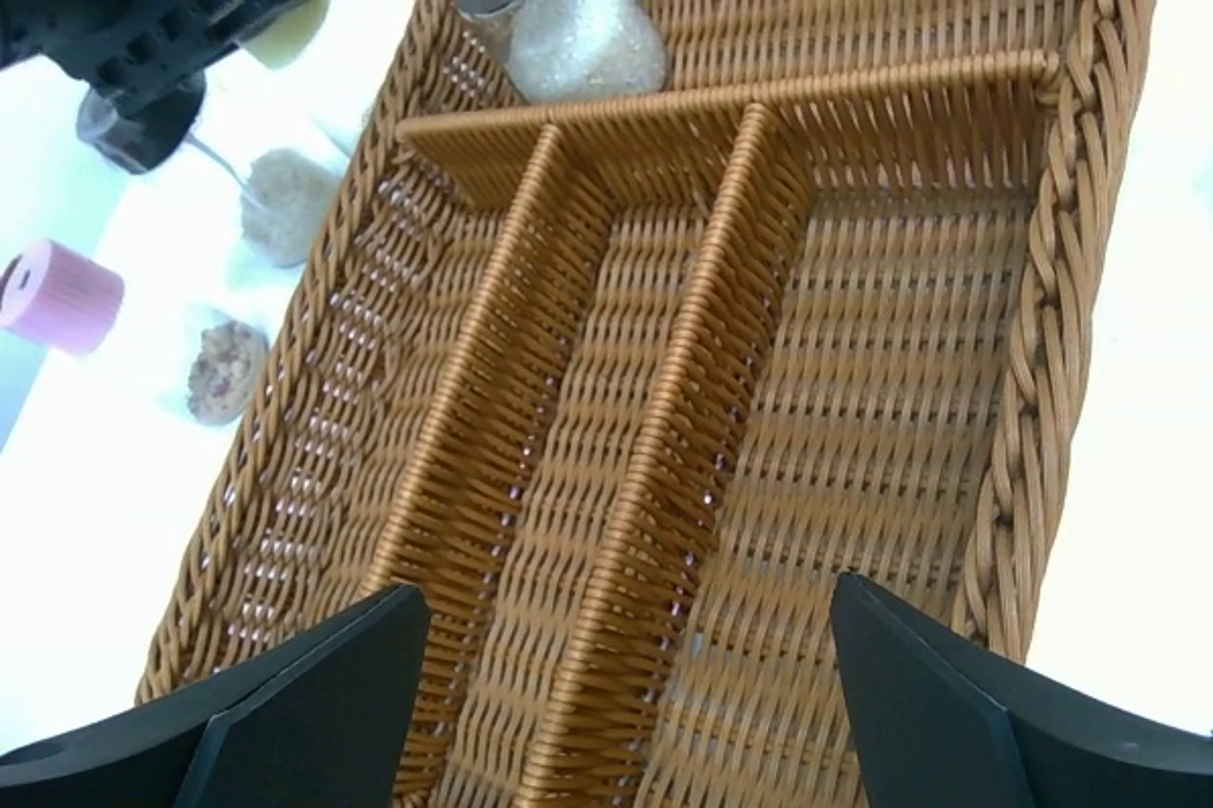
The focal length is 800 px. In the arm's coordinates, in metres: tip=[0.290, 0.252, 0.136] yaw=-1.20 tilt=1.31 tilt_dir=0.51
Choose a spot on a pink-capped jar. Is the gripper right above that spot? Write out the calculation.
Pink-capped jar: at (64, 295)
Spot straight below the gripper: (809, 683)
Error right in the image ≈ -0.295 m
Error up in the image ≈ 0.182 m
Image right, in the arm's axes = (cos(yaw), sin(yaw)) = (cos(-1.20), sin(-1.20)) = (0.362, -0.932)
Image up, in the arm's axes = (-sin(yaw), cos(yaw)) = (0.932, 0.362)
Move = error right * image right + error up * image up = -0.295 * (0.362, -0.932) + 0.182 * (0.932, 0.362) = (0.063, 0.341) m
New position = tip + move = (0.290, 0.252) + (0.063, 0.341) = (0.353, 0.593) m
Distance to move = sqrt(0.063^2 + 0.341^2) = 0.347 m
Lined up (within 0.02 m)? 0.347 >= 0.02, so no
